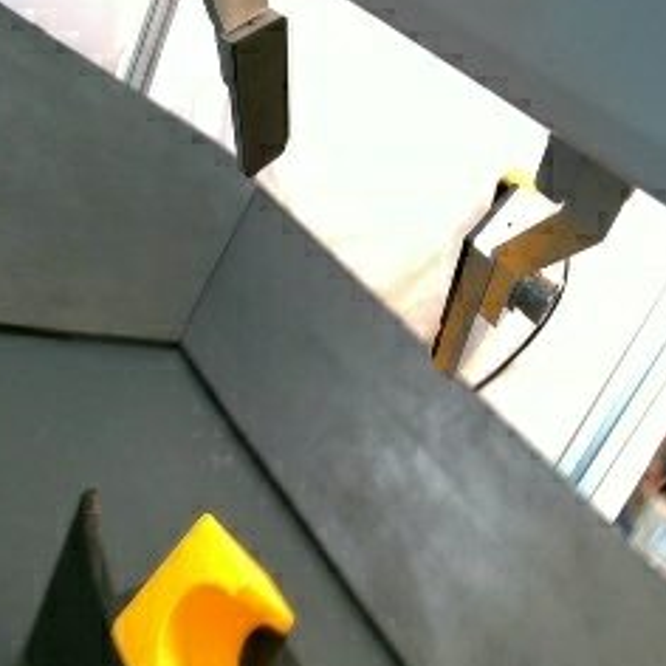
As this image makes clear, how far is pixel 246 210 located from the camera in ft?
1.98

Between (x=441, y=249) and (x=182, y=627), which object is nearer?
(x=182, y=627)

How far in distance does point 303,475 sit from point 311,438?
0.03 meters

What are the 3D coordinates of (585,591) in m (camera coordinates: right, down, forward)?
(0.210, 0.161, 0.372)

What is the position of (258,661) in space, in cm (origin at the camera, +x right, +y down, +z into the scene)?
(-4.2, 13.9, 24.8)

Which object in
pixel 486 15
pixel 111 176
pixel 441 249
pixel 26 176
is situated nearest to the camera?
pixel 486 15

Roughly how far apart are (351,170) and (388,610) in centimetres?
45.1

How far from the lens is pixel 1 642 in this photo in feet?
0.66

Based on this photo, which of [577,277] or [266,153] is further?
[577,277]

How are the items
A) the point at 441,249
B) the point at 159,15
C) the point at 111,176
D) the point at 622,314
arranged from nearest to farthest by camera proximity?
the point at 111,176
the point at 622,314
the point at 441,249
the point at 159,15

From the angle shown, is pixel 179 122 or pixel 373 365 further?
pixel 179 122

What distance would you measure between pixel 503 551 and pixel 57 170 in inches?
18.46

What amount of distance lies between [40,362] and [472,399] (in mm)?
399

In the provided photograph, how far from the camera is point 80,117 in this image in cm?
40.9

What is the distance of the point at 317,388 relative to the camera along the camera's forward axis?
46.2 cm

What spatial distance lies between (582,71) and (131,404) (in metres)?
0.39

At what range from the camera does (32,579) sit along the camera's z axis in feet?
0.75

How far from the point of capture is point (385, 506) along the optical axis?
1.318ft

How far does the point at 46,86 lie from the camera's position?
384 mm

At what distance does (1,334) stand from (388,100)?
0.52 m

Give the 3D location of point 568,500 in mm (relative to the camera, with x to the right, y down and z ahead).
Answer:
(216, 116, 410)

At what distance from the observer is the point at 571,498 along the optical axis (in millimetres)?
411

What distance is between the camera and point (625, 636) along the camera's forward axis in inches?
14.05
